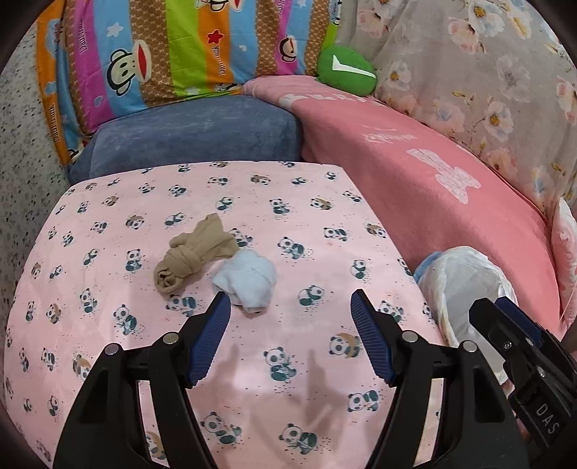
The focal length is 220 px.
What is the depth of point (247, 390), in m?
0.167
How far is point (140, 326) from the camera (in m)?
0.186
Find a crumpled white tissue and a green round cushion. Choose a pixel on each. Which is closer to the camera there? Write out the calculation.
Crumpled white tissue: at (247, 280), depth ≈ 20.7 cm
Green round cushion: at (346, 70), depth ≈ 95.2 cm
Comparison: 20.7 < 95.2
Closer: crumpled white tissue
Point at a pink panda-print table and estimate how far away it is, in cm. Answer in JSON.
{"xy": [144, 217], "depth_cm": 29.2}
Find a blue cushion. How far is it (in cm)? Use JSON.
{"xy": [195, 134], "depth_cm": 55.3}
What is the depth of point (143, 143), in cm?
47.1
